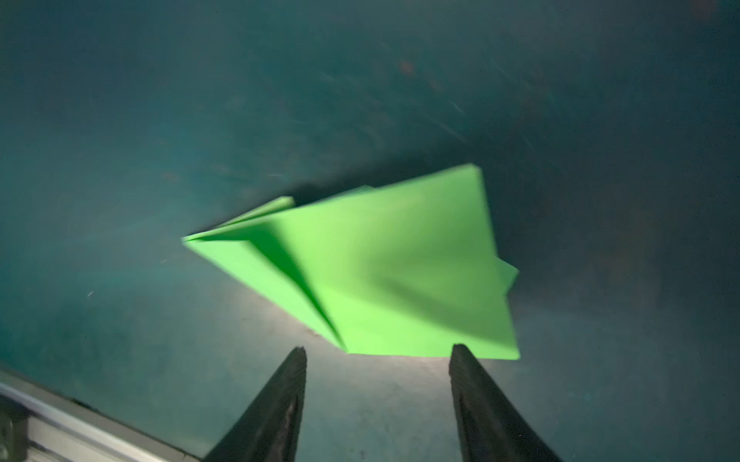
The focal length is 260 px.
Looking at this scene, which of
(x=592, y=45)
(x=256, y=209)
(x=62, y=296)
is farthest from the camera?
(x=62, y=296)

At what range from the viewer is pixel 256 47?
0.519 feet

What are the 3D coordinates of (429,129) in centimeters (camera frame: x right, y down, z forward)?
(3.1, -4.4, 14.2)

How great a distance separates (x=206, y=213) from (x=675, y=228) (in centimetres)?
26.3

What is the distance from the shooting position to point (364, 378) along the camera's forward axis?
165 millimetres

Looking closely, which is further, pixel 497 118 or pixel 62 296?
pixel 62 296

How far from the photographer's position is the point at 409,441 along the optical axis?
163mm

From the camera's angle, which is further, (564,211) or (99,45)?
(99,45)

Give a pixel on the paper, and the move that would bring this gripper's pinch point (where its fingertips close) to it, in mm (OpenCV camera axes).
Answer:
(380, 272), offset (6, -25, 33)

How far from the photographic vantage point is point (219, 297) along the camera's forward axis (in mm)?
182

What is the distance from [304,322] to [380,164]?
0.10m

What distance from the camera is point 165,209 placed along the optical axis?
185 millimetres

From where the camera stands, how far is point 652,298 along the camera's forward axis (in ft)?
0.42

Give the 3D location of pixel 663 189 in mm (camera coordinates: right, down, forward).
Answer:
(138, -11, 123)

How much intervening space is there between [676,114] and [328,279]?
0.595 ft

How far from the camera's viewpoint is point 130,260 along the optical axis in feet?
0.64

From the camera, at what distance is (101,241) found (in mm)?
201

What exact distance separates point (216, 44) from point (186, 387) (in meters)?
0.23
